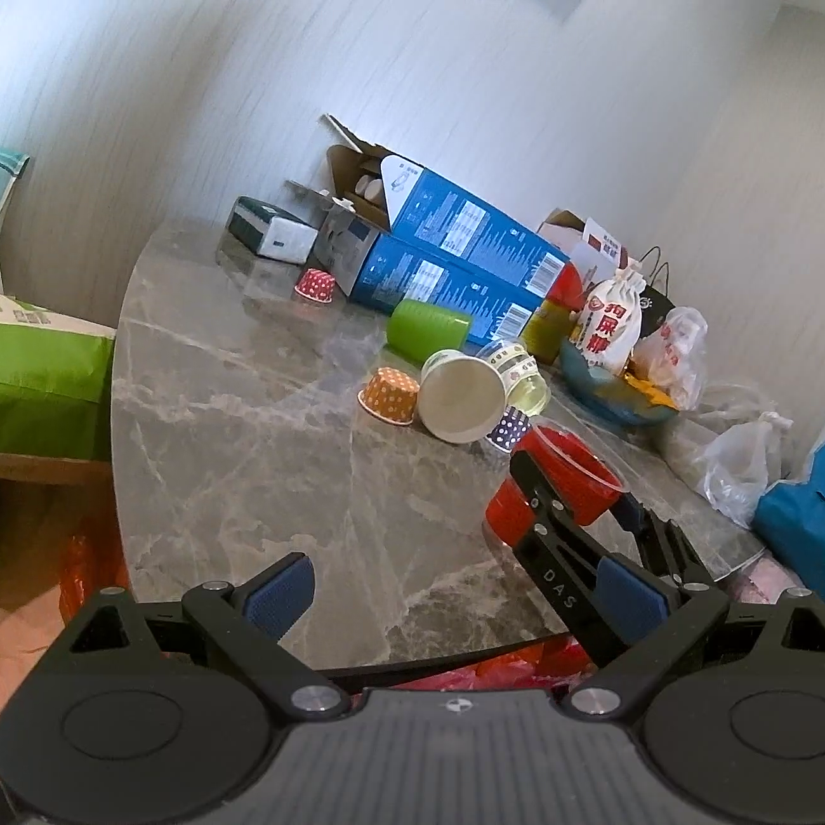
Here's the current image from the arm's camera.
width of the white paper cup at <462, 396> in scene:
7.1 centimetres.
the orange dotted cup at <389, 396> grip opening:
4.2 centimetres.
